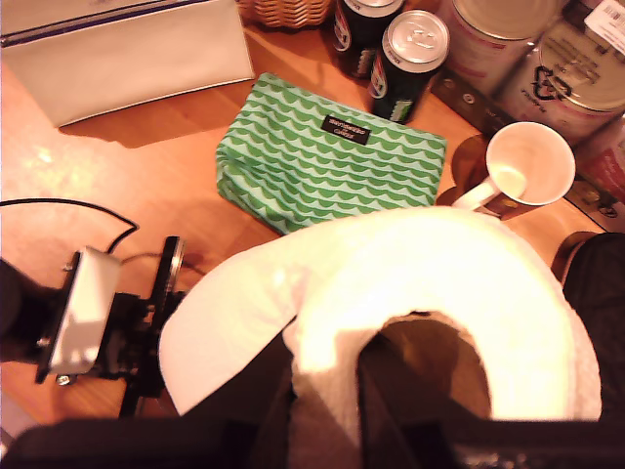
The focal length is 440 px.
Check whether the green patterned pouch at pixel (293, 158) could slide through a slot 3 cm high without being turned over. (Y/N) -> N.
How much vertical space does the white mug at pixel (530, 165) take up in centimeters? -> 8.0 cm.
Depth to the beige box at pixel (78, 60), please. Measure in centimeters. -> 42.0 cm.
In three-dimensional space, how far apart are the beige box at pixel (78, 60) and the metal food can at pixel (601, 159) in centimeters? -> 50.7 cm.
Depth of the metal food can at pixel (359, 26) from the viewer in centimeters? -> 42.5 cm.
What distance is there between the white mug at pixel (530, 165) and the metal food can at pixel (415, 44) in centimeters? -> 17.7 cm.
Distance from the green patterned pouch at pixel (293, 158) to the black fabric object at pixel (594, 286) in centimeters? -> 32.0 cm.
